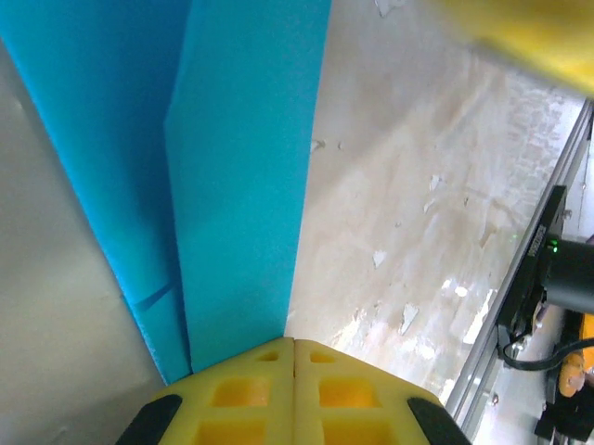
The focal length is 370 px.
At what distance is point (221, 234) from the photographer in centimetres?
6.8

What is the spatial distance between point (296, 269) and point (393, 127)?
0.06m

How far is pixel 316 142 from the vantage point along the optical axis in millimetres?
92

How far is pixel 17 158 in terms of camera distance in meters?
0.05

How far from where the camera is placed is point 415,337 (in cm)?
16.4

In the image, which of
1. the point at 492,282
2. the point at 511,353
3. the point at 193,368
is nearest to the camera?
the point at 193,368

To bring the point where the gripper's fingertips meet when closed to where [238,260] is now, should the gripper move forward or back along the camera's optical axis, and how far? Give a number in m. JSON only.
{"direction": "back", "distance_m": 0.021}

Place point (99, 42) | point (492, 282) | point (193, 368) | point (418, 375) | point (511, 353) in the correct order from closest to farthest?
point (99, 42)
point (193, 368)
point (418, 375)
point (492, 282)
point (511, 353)

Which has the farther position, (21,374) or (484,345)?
(484,345)

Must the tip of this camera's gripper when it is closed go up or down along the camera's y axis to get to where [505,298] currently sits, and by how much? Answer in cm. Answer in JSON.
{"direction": "down", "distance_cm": 2.4}

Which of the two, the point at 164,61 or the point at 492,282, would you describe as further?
the point at 492,282

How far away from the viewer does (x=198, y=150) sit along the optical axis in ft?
0.20

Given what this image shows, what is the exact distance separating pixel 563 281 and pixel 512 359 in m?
0.08

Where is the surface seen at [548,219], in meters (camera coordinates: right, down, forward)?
(0.247, -0.006, 0.347)

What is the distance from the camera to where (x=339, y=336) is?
116 millimetres

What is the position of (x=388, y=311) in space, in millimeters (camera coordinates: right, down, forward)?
(37, 33, 139)

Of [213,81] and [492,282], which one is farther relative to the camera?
[492,282]

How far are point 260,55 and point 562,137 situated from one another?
41.2 centimetres

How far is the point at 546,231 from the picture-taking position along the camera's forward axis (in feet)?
1.11

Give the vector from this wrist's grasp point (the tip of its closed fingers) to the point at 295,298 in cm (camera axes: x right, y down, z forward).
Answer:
(0.0, -1.5, 0.3)

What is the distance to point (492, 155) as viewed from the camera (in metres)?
0.20

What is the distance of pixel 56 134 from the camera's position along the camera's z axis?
1.92 inches

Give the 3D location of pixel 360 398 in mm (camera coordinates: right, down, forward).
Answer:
(14, 35, 73)

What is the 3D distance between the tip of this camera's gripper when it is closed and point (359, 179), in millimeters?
54

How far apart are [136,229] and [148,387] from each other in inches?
1.27

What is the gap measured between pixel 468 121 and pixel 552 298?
0.25 m

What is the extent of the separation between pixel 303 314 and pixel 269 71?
0.06 m
